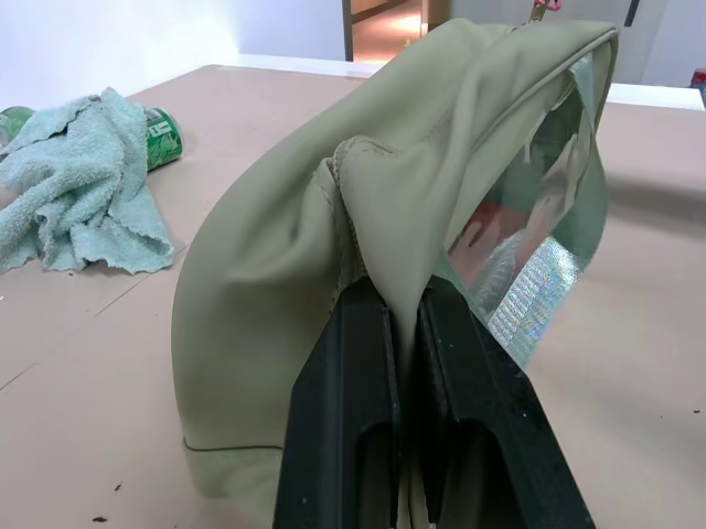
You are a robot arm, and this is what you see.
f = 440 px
> Of the surface at (196, 78) and the surface at (677, 499), which sits deeper in the scene?
the surface at (196, 78)
> closer one? the surface at (166, 68) / the surface at (310, 175)
the surface at (310, 175)
> How far back from the lens is the surface at (139, 268)? Roughly is fine.
320 mm
